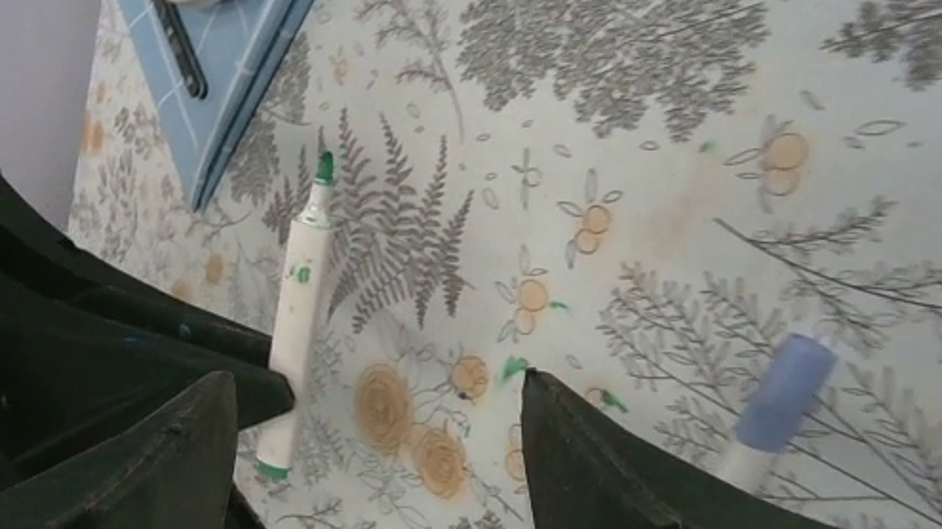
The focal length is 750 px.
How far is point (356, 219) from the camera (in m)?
0.342
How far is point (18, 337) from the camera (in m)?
0.198
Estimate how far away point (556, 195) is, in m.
0.255
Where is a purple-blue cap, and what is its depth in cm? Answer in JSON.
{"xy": [802, 362], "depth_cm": 18.5}
